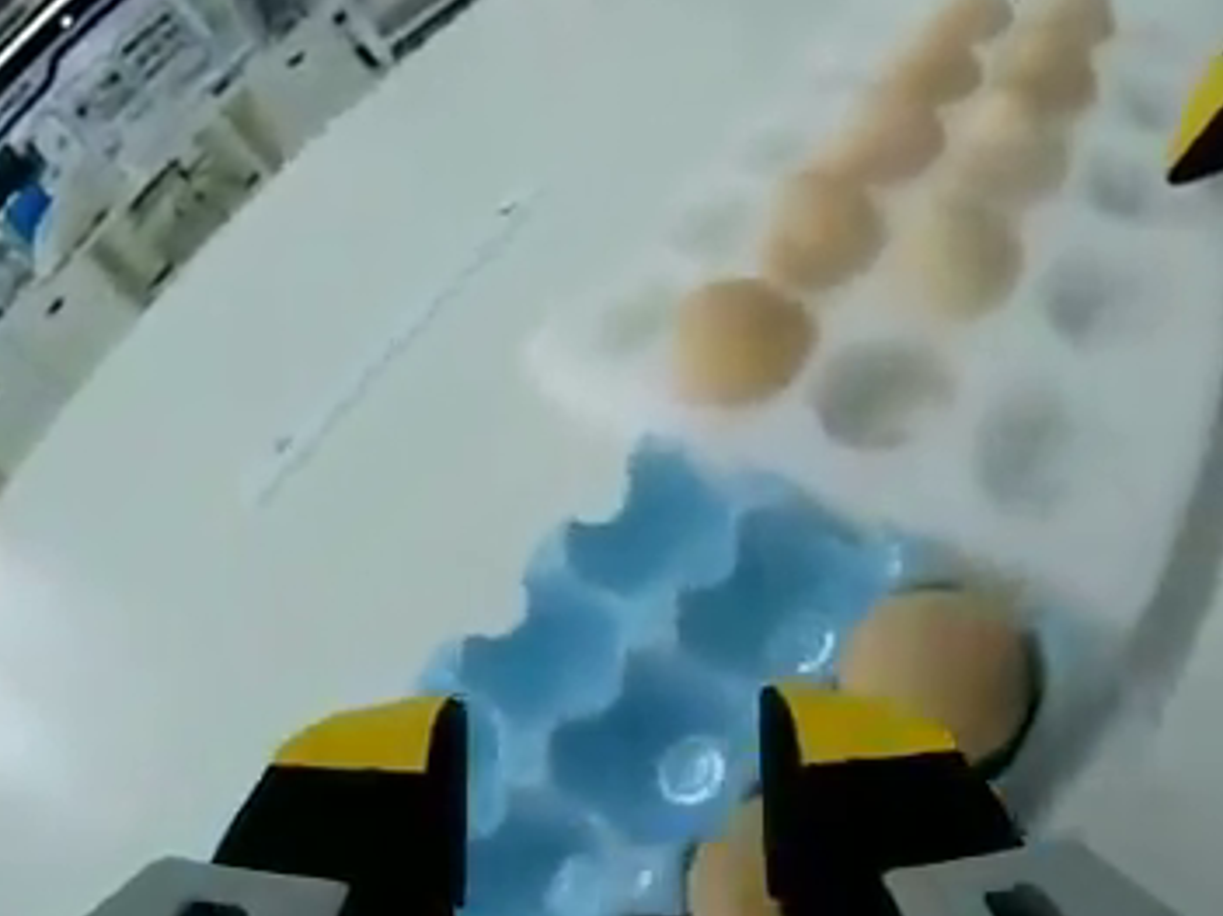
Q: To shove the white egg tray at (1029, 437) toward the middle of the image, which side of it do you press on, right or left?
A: right
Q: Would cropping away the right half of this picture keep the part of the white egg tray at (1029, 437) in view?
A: no
